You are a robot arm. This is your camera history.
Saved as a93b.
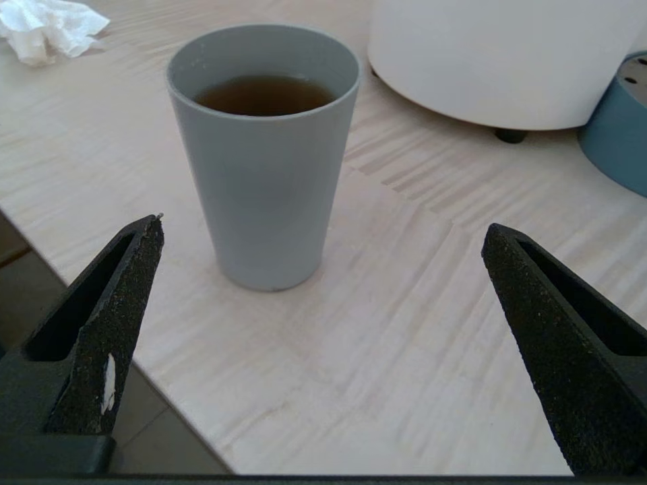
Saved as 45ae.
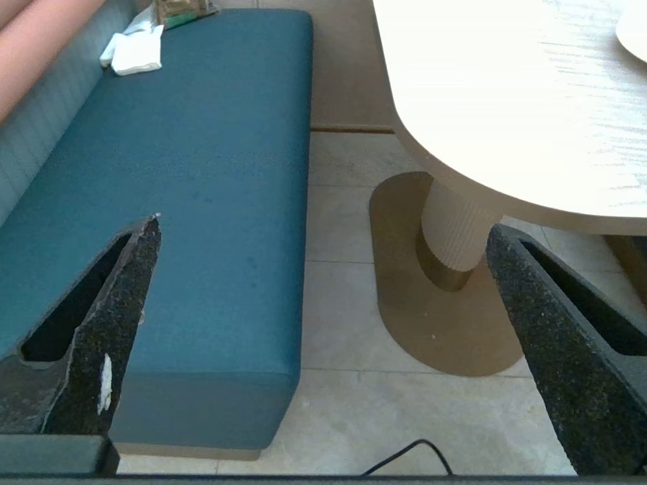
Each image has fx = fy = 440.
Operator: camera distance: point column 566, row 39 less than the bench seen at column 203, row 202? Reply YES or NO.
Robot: YES
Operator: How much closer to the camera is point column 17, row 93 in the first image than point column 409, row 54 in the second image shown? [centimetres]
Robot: 15
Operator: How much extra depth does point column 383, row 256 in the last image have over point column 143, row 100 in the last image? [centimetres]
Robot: 30
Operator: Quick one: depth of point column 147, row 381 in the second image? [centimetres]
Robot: 54
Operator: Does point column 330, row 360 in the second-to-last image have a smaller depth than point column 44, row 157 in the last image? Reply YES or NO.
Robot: YES
